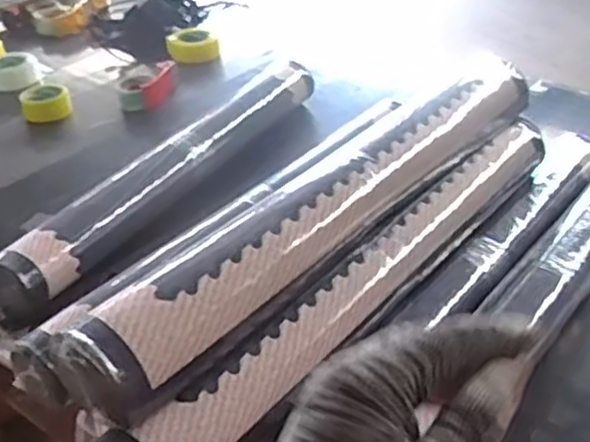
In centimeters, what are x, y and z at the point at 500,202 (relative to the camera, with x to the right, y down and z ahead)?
(29.8, -2.7, 104.8)

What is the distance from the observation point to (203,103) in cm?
184.0

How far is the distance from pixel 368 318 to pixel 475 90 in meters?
0.41

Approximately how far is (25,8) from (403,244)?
1.84m

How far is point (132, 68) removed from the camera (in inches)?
82.57

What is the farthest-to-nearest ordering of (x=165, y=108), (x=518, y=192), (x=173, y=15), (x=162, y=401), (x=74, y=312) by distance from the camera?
1. (x=173, y=15)
2. (x=165, y=108)
3. (x=518, y=192)
4. (x=74, y=312)
5. (x=162, y=401)

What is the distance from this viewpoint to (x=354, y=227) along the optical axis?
87.4 centimetres

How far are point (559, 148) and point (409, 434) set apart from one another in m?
1.33

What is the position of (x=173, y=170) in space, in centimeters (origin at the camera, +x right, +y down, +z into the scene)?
(-20.7, -8.6, 126.6)

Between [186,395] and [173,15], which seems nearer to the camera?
[186,395]

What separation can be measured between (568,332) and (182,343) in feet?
1.79

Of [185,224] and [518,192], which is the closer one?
[518,192]

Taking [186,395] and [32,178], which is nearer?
[186,395]

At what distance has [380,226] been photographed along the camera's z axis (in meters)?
0.90

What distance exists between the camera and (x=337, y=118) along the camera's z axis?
170.8cm

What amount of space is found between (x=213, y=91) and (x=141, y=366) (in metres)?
1.28

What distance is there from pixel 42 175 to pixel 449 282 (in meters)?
0.86

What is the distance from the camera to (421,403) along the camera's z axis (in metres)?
0.27

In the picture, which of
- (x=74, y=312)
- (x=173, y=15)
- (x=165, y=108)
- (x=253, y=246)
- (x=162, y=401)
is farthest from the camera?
(x=173, y=15)

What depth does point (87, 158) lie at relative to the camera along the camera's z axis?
4.836 feet

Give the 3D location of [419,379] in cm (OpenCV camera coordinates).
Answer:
(4.7, 6.1, 27.7)

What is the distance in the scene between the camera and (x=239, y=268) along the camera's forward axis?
2.434ft

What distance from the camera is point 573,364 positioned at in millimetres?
933
